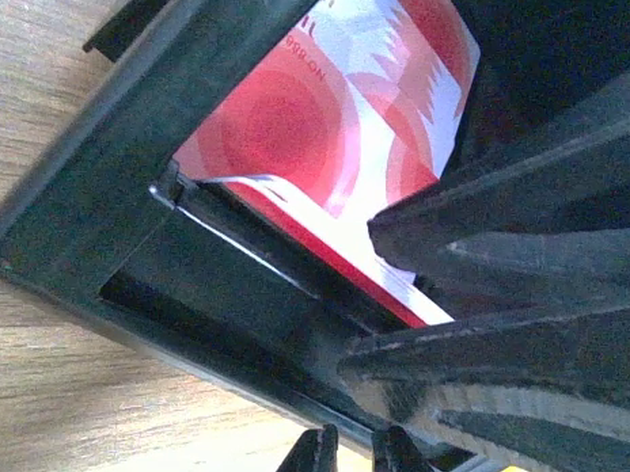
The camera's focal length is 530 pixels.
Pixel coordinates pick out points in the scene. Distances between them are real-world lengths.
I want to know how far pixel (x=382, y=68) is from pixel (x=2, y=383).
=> about 122 mm
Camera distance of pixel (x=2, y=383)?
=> about 94 mm
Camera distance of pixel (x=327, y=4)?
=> about 146 mm
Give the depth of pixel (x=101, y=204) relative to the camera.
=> about 65 mm
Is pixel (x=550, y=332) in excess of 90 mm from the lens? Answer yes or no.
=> no
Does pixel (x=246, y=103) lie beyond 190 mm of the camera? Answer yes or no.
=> no
